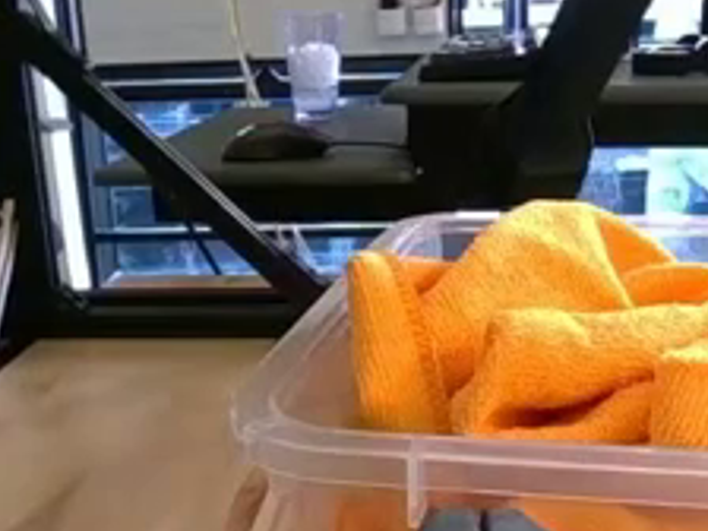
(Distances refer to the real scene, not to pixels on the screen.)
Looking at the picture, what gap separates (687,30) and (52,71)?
3.644 ft

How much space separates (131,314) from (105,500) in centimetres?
30.0

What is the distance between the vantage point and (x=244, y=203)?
46.12 inches

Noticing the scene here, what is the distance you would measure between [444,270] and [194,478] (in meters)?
0.29

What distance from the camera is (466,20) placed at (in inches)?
142.57

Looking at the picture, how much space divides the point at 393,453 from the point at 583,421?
6.3 centimetres

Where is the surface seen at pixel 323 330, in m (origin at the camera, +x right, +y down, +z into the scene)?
(-0.009, 0.020, 0.304)

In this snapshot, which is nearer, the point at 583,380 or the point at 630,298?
the point at 583,380

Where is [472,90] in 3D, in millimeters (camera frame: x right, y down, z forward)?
(120, -173, 1054)

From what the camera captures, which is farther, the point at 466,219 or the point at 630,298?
the point at 466,219

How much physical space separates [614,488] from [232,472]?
37.5 cm

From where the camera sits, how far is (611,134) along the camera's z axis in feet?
3.78

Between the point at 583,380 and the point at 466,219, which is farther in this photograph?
the point at 466,219

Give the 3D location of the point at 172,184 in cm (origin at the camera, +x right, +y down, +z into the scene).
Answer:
(-13.7, -5.9, 79.7)

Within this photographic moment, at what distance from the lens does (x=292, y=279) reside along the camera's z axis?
770mm

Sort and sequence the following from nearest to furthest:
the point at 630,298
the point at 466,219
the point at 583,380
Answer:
the point at 583,380
the point at 630,298
the point at 466,219

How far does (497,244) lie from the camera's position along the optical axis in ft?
1.01

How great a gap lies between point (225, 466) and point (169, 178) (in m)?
0.30

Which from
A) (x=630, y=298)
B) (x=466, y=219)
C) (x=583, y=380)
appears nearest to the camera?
(x=583, y=380)

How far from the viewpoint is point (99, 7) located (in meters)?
3.98

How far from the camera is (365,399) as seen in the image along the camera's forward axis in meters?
0.28

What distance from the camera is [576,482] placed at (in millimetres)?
212

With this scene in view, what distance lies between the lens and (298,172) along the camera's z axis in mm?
1155
